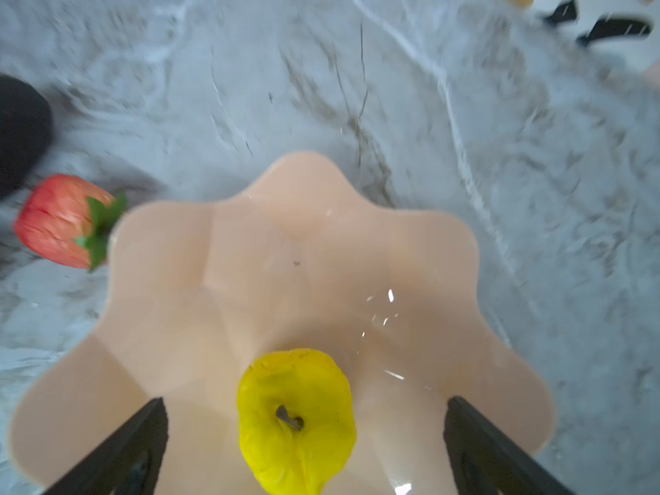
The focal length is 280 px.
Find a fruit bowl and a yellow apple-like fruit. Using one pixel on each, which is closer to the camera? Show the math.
Fruit bowl: at (289, 266), depth ≈ 19.5 cm
Yellow apple-like fruit: at (294, 398), depth ≈ 13.8 cm
Comparison: 13.8 < 19.5
Closer to the camera: yellow apple-like fruit
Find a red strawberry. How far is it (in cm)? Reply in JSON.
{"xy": [69, 215], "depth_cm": 16.2}
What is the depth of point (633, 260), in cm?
24.5
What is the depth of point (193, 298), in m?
0.18
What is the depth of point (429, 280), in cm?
17.7
